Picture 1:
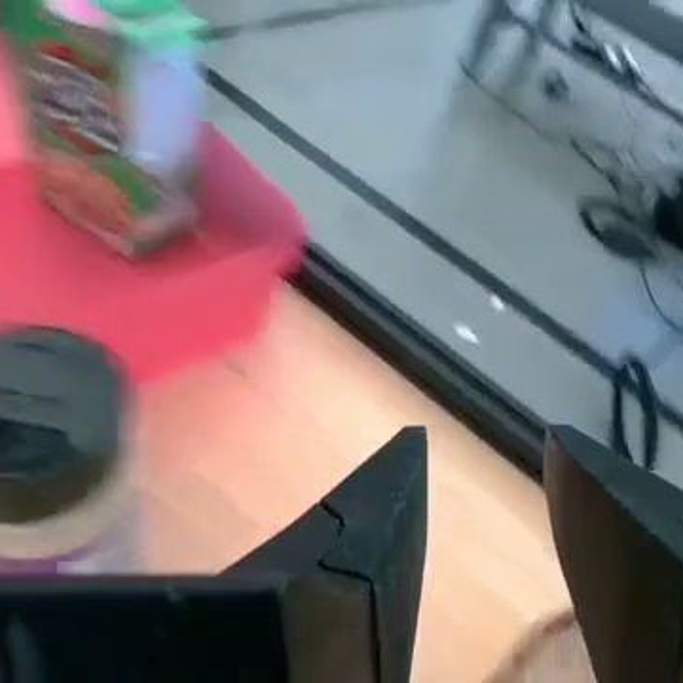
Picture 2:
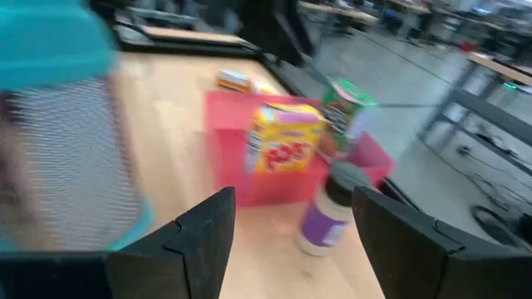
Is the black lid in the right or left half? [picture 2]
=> right
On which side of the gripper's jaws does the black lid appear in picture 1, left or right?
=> left
